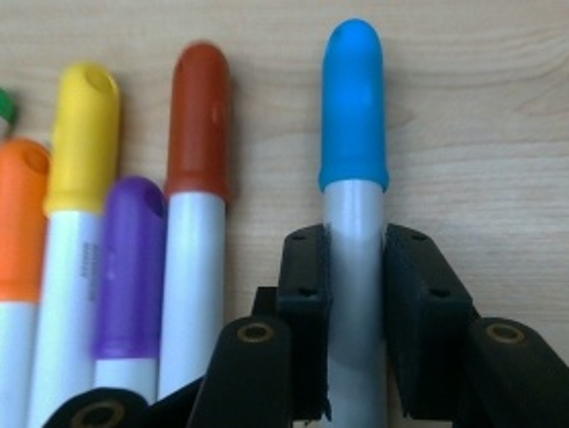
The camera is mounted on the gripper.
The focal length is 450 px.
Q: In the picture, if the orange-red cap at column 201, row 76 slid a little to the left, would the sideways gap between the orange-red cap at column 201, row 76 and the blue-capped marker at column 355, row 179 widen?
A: yes
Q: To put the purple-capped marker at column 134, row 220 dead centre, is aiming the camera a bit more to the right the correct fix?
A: no
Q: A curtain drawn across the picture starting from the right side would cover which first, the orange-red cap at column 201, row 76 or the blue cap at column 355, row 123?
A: the blue cap
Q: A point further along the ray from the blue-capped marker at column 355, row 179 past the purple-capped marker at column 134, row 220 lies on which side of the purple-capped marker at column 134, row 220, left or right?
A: left
